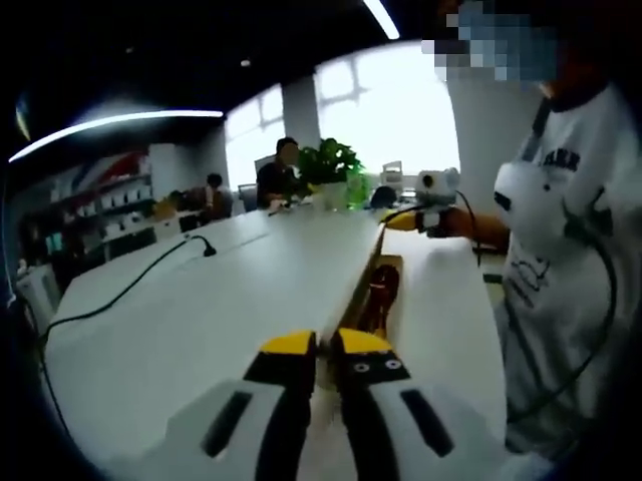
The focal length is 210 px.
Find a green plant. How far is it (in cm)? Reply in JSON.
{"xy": [326, 164], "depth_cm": 99.6}
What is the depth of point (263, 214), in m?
1.104
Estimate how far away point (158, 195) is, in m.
3.541
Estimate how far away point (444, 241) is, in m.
0.423
